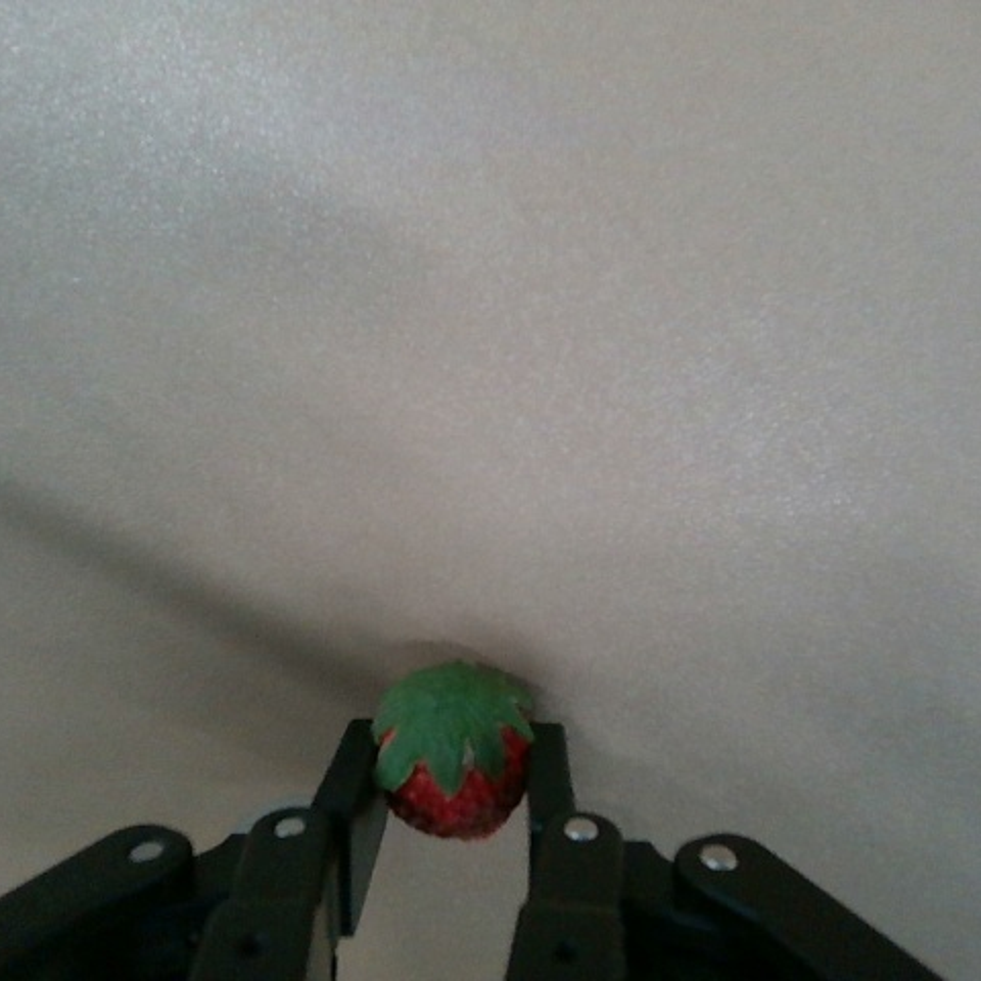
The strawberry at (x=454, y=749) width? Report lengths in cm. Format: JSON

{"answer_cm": 2.7}

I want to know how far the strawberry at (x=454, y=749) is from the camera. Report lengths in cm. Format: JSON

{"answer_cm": 13.7}

